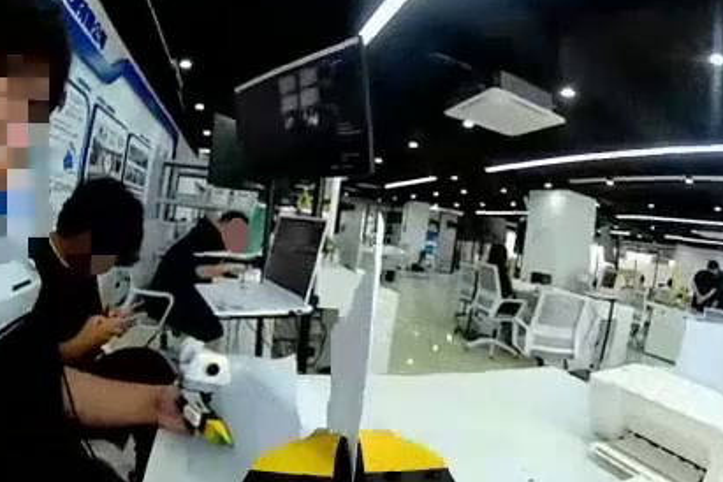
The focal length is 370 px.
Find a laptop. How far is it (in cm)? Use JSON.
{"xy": [284, 291], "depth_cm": 110.1}
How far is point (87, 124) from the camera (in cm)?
211.3
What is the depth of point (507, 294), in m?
3.629
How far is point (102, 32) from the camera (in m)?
1.888
